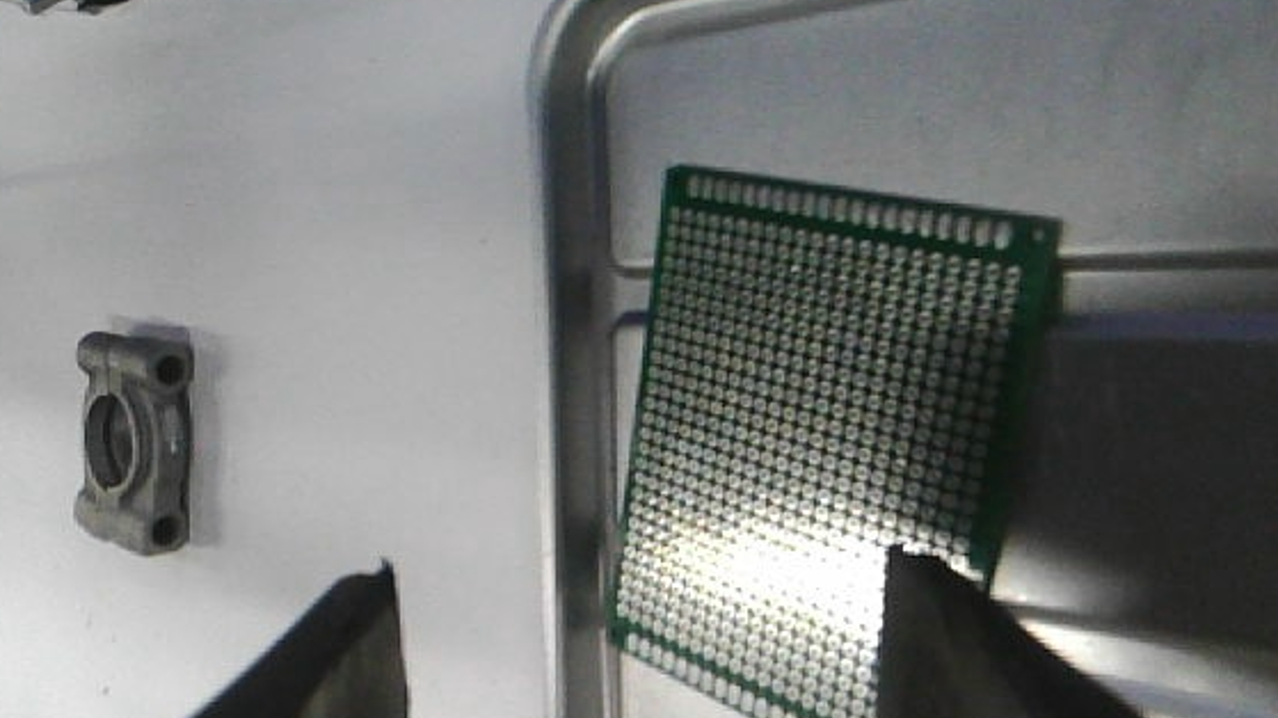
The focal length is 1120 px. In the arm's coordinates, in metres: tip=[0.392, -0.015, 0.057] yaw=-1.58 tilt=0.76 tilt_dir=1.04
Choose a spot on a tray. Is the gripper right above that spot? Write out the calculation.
Tray: pixel (1089, 35)
Going straight down, the gripper lands at: (876, 567)
Gap right in the picture ~ 0.030 m
Gap up in the picture ~ 0.066 m
Picture right, in the arm's axes = (cos(yaw), sin(yaw)) = (cos(-1.58), sin(-1.58)) = (-0.009, -1.000)
Picture up, in the arm's axes = (-sin(yaw), cos(yaw)) = (1.000, -0.009)
Move = gap right * picture right + gap up * picture up = 0.030 * (-0.009, -1.000) + 0.066 * (1.000, -0.009) = (0.066, -0.031) m
Goal = tip + move = (0.392, -0.015) + (0.066, -0.031) = (0.458, -0.046) m
Distance to move = sqrt(0.066**2 + (-0.031)**2) = 0.073 m
Lined up (within 0.02 m)? 0.073 >= 0.02, so no
